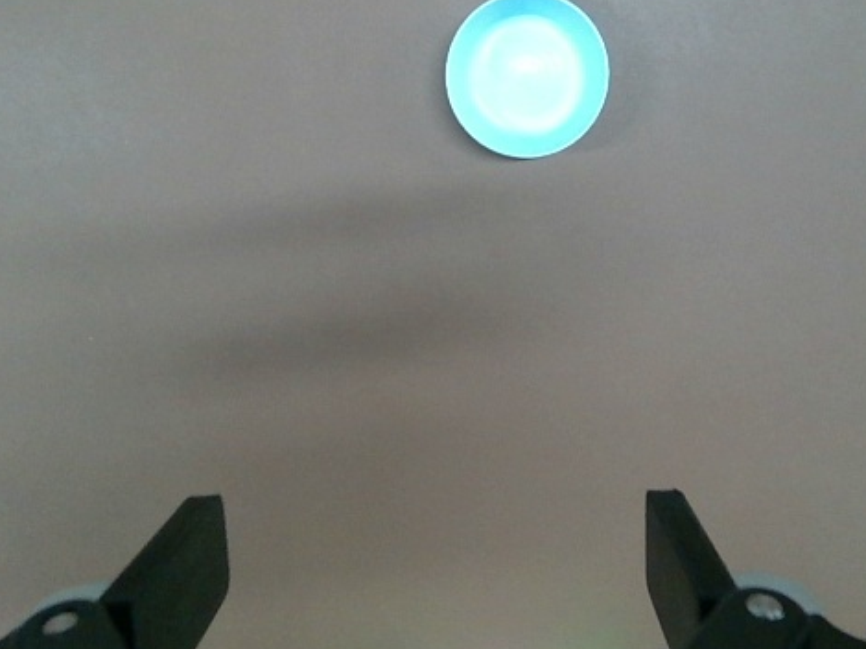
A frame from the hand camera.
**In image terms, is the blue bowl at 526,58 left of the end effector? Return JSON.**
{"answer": false}

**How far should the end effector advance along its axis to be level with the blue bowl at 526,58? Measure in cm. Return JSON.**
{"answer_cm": 41.7}

